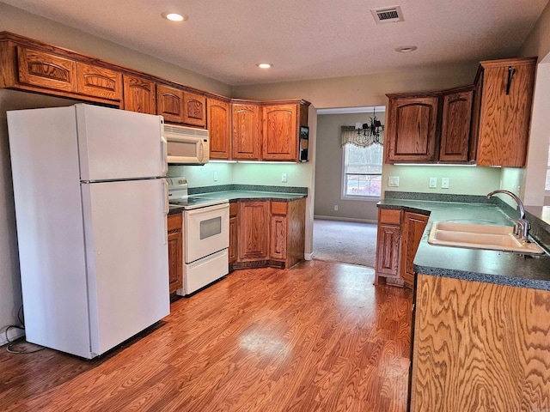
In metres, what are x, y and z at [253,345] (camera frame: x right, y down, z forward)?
(-0.16, 1.01, 2.54)

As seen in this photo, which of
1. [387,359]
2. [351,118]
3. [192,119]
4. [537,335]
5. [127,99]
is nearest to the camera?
[537,335]

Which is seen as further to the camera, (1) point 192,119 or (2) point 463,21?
(1) point 192,119

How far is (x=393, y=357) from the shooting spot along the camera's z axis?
7.88ft

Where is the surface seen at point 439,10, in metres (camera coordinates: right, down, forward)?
(1.12, -1.33, 2.40)

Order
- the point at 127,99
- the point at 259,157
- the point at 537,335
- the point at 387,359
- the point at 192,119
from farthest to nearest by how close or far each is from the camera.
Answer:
1. the point at 259,157
2. the point at 192,119
3. the point at 127,99
4. the point at 387,359
5. the point at 537,335

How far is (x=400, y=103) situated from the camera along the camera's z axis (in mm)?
3705

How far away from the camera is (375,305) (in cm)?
329

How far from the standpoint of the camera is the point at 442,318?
1489 millimetres

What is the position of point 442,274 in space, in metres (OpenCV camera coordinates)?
(0.69, 0.28, 1.45)

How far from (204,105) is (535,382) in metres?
3.62

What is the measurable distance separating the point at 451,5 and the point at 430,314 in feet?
6.65

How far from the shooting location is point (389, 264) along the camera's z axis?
375 centimetres

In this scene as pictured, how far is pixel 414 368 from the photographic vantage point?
1.54 metres

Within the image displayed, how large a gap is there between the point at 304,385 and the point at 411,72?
340cm

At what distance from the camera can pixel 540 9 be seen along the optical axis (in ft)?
7.63

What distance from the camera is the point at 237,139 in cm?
444

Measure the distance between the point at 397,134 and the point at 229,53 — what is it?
75.6 inches

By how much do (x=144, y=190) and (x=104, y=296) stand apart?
0.76m

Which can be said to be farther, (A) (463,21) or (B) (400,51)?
(B) (400,51)

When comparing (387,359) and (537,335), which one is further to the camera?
(387,359)

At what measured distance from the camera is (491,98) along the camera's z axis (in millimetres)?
2625

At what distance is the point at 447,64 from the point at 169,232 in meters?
3.30
